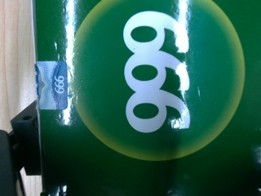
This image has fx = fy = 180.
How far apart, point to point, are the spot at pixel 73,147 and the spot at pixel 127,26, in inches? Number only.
1.8
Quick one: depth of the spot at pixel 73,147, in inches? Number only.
2.5
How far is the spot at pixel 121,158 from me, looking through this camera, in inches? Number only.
2.5
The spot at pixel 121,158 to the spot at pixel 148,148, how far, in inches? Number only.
0.4
